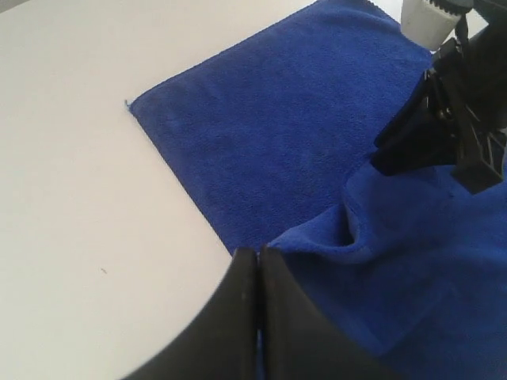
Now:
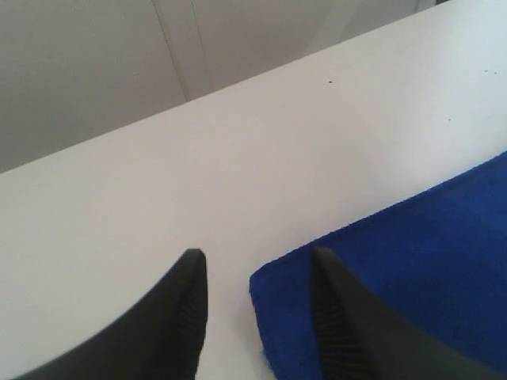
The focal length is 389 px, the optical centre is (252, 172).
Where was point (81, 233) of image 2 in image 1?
[11, 65]
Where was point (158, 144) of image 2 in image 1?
[54, 11]
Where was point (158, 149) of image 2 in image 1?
[54, 14]
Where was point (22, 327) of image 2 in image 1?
out of view
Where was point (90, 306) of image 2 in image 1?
[26, 98]
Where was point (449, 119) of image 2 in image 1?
out of view
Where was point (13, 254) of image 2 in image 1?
out of view
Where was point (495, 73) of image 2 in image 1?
out of view
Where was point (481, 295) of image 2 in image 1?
[237, 64]
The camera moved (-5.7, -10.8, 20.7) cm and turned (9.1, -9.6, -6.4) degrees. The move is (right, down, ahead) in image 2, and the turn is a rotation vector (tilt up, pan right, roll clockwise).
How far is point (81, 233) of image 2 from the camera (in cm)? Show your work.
Same point in image 1: (11, 65)
Lens distortion: small
Without the rotation = (11, 65) rotated by (-9.1, 9.6, 6.4) degrees = (108, 115)
Shift in y = 115 − 233 = -118 px
Pixels from centre = 115 − 172 = -57 px
Depth = (focal length × move down − pixels from centre × move ahead) / shift = (389 × (-10.8) − (-57) × 20.7) / (-118) = (-4201.2 − (-1179.9)) / (-118) = -3021.3 / (-118) = 25.6 cm
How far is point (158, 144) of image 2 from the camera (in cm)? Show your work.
Same point in image 1: (54, 11)
Lens distortion: small
Without the rotation = (54, 11) rotated by (-9.1, 9.6, 6.4) degrees = (151, 72)
Shift in y = 72 − 144 = -72 px
Pixels from centre = 72 − 172 = -100 px
Depth = (focal length × move down − pixels from centre × move ahead) / shift = (389 × (-10.8) − (-100) × 20.7) / (-72) = (-4201.2 − (-2070)) / (-72) = -2131.2 / (-72) = 29.6 cm
